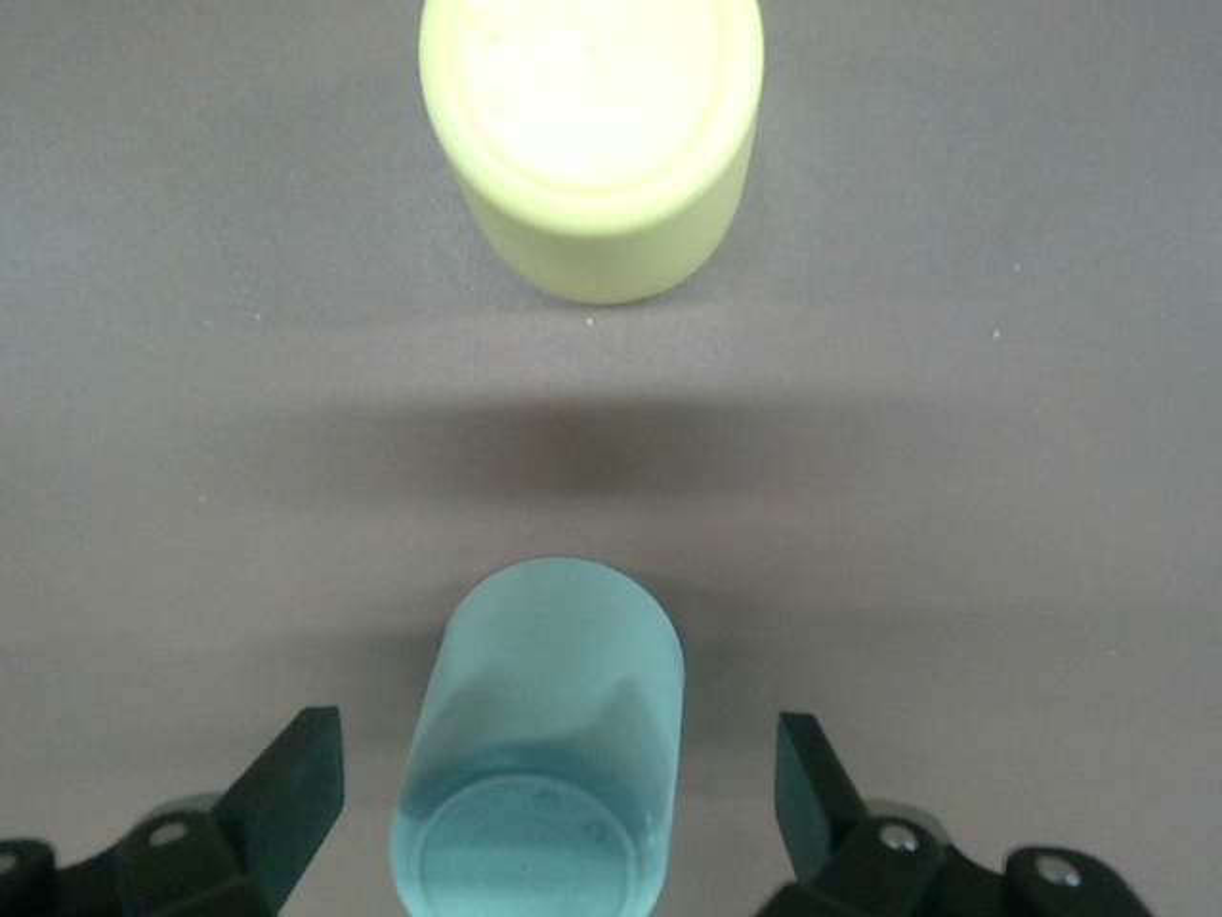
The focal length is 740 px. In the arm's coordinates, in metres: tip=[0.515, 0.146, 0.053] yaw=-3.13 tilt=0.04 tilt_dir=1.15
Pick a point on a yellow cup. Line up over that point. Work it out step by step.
Yellow cup: pixel (592, 119)
Where the gripper would land: (567, 730)
Error right in the image: about 0.009 m
Error up in the image: about 0.120 m
Image right, in the arm's axes = (cos(yaw), sin(yaw)) = (cos(-3.13), sin(-3.13)) = (-1.000, -0.012)
Image up, in the arm's axes = (-sin(yaw), cos(yaw)) = (0.012, -1.000)
Move = error right * image right + error up * image up = 0.009 * (-1.000, -0.012) + 0.120 * (0.012, -1.000) = (-0.008, -0.120) m
New position = tip + move = (0.515, 0.146) + (-0.008, -0.120) = (0.507, 0.026) m
Distance to move = sqrt((-0.008)^2 + (-0.120)^2) = 0.120 m
Lined up before moving (within 0.02 m)? 0.120 >= 0.02, so no
